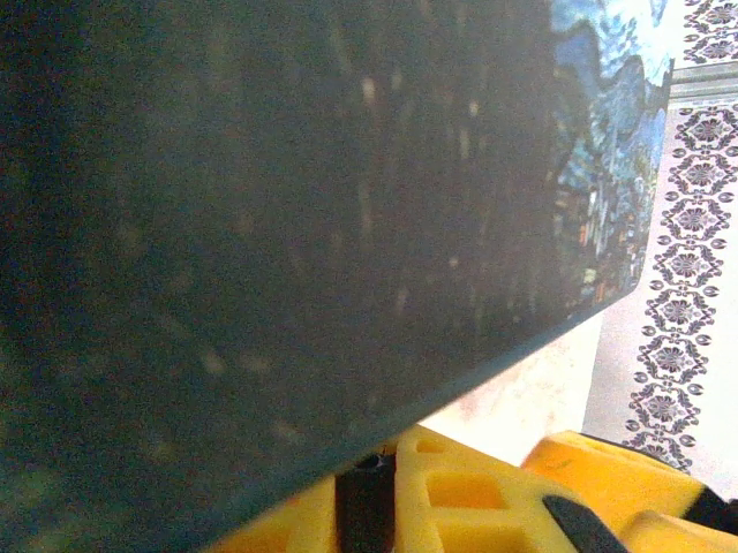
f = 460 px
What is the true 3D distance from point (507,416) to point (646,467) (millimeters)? Looks like 151 millimeters.
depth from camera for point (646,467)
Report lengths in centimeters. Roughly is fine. The camera is 14 centimeters from point (646,467).
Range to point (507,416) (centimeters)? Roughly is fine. Looks like 29 centimeters.
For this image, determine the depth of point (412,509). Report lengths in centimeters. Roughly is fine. About 6 centimeters.
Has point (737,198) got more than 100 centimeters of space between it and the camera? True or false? false
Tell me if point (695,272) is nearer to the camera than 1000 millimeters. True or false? true
